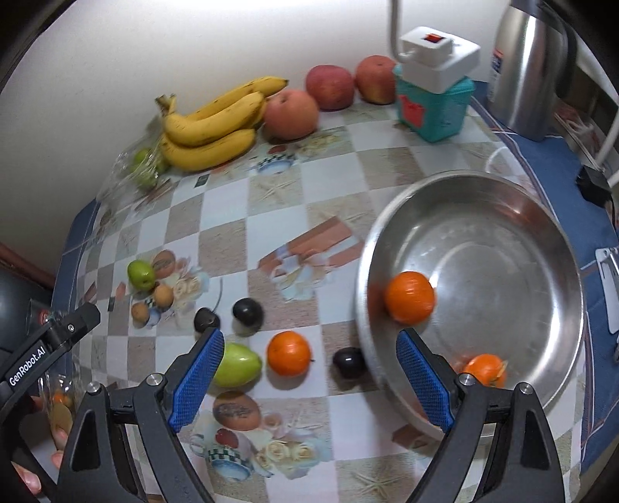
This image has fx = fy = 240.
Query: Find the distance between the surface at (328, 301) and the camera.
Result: 20.1 cm
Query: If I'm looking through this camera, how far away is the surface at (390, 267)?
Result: 18.8 cm
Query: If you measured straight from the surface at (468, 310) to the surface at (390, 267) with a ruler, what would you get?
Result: 8.0 cm
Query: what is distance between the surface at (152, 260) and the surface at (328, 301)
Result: 24.6 cm
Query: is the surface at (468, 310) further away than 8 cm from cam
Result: yes
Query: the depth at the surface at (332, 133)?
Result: 27.4 cm
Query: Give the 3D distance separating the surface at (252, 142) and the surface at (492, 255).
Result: 31.7 cm
